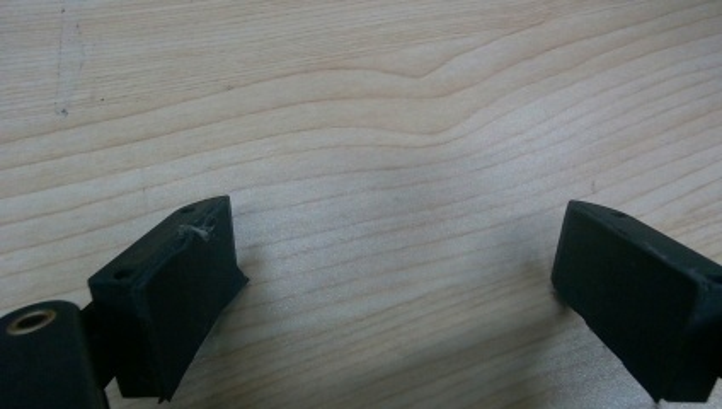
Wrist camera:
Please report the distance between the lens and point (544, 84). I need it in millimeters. ~130 mm
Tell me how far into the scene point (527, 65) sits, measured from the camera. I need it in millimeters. ~134 mm
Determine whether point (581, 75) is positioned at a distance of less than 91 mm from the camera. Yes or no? no
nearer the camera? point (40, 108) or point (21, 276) point (21, 276)
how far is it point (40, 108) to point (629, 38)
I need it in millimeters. ~214 mm
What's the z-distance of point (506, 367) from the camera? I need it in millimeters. ~90 mm
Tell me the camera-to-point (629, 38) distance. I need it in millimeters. ~140 mm
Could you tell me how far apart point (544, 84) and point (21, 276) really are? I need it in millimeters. ~171 mm
